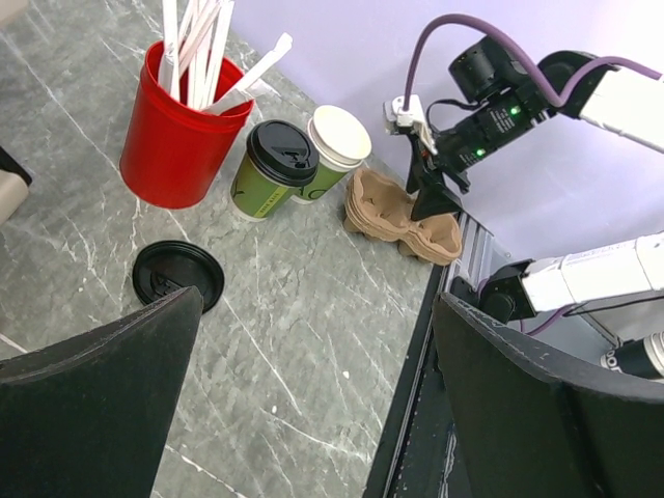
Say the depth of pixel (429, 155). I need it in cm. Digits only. 51.7
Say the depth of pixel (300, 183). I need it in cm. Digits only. 46.7
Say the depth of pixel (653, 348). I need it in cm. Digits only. 77.8
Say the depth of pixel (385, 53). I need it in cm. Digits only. 70.9
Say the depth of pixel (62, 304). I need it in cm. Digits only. 37.3
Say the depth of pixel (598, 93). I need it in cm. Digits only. 41.3
